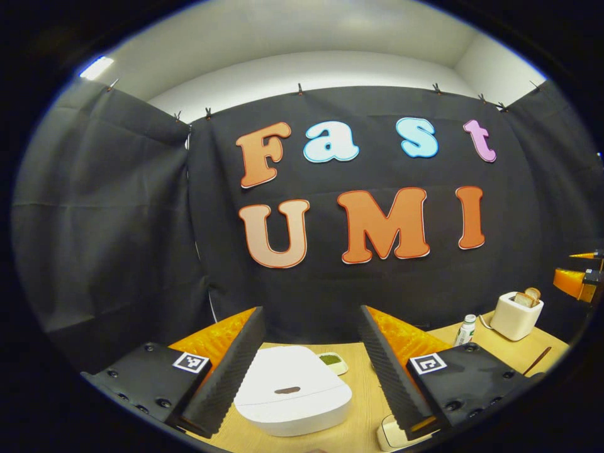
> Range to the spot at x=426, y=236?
I'd say 0.680 m.
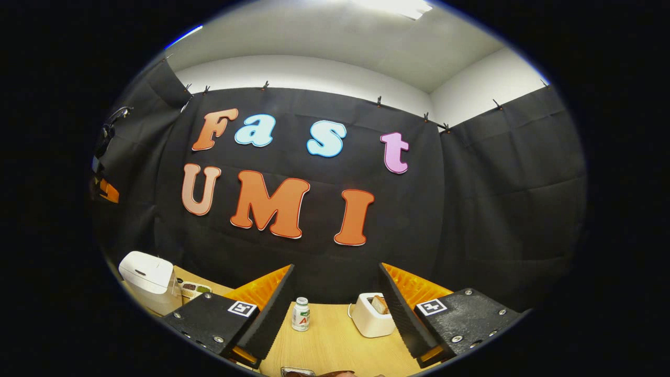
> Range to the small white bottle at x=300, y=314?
I'd say 0.388 m.
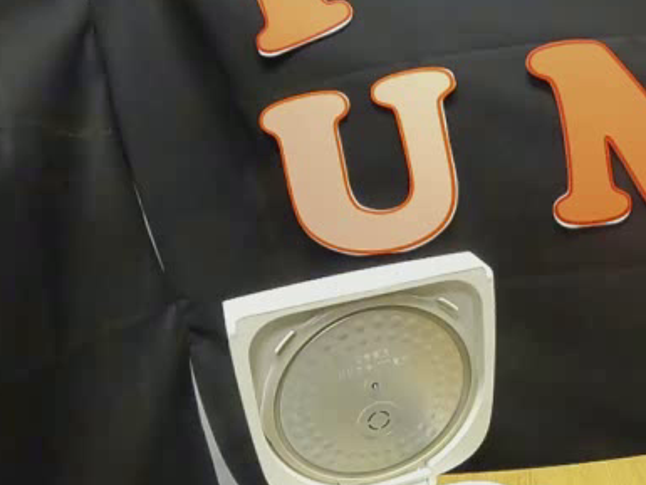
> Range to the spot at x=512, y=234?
I'd say 0.766 m.
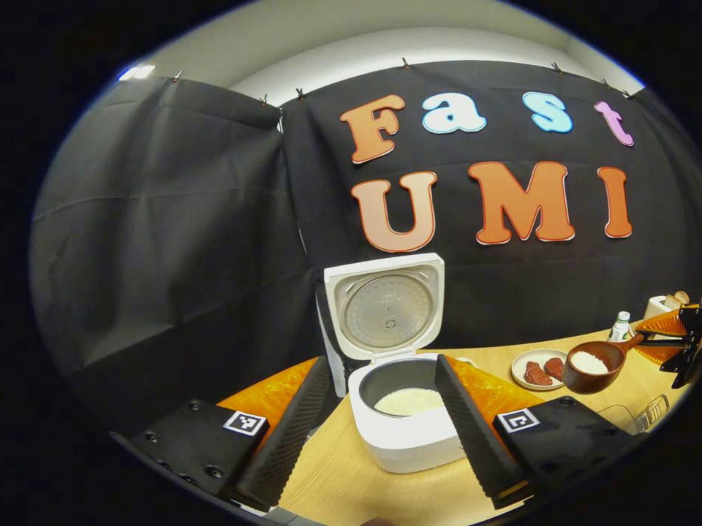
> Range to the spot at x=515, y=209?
I'd say 0.591 m.
